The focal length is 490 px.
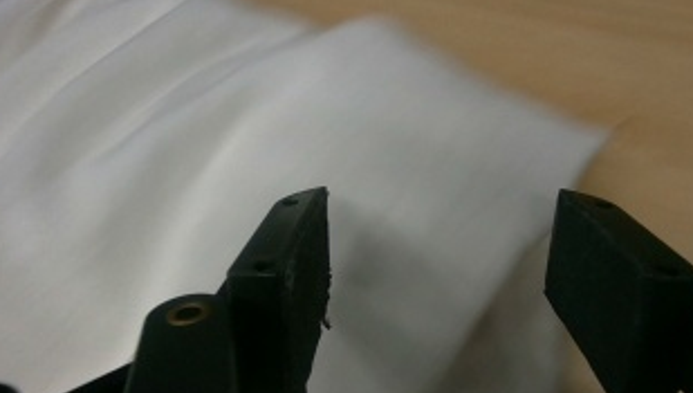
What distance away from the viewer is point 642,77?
17.6 cm

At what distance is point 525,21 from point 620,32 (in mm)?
38

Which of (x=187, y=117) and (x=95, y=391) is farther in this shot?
(x=187, y=117)

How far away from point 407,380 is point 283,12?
18.1 cm

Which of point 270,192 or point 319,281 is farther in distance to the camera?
point 270,192

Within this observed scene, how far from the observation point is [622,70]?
0.180 meters

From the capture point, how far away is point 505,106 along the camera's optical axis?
182mm

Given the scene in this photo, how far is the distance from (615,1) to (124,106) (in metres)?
0.216

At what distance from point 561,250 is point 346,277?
0.241 feet

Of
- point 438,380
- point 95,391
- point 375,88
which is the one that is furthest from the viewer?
point 375,88

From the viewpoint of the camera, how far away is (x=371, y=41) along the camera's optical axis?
0.701 feet

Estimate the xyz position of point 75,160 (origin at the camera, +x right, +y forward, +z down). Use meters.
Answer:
(-0.108, 0.206, -0.014)

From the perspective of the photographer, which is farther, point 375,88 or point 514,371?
point 375,88

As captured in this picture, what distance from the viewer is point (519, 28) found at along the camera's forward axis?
203 millimetres

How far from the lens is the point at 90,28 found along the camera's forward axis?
0.853ft

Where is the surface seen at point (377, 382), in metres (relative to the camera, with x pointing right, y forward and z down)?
(0.009, 0.135, 0.052)

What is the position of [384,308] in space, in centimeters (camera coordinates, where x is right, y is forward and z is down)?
(1.2, 14.5, 3.4)

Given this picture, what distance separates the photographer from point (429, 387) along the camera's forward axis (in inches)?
5.21

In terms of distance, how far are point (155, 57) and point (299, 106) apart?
3.35 inches

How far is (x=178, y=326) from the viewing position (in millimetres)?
69

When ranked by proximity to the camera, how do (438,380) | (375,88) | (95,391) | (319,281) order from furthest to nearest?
(375,88) → (438,380) → (319,281) → (95,391)

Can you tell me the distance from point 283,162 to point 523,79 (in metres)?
0.099

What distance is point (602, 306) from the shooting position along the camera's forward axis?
79mm
